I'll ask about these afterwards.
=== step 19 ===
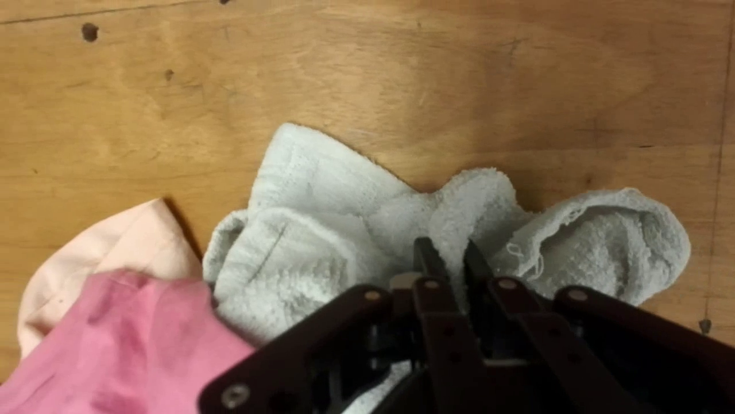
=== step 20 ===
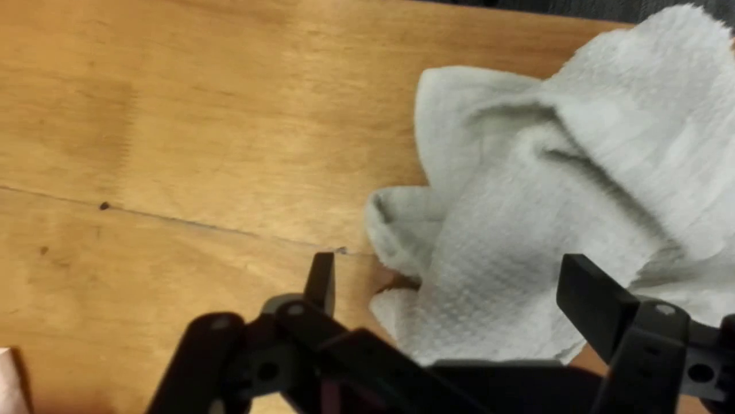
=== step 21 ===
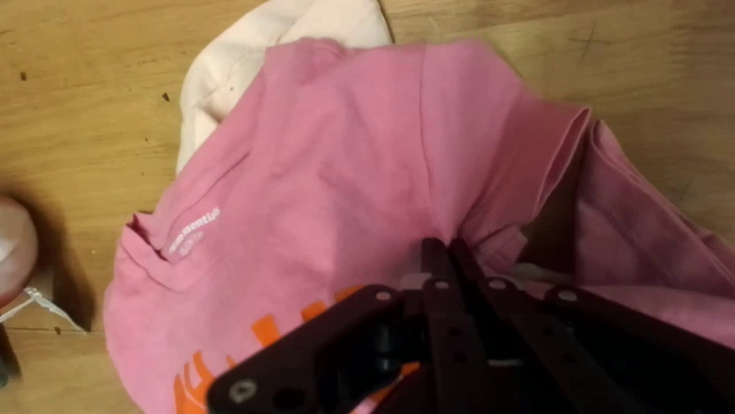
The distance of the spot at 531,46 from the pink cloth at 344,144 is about three inches.
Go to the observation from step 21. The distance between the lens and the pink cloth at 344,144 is seven inches.
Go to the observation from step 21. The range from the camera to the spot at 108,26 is nine inches.
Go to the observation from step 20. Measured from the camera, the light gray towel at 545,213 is seven inches away.
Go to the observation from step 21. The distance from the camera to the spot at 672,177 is seven inches.
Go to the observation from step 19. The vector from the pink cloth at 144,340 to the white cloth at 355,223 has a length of four inches.
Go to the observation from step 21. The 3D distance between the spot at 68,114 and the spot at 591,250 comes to eleven inches.
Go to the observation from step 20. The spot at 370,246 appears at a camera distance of nine inches.
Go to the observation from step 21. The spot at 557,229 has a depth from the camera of eight inches.
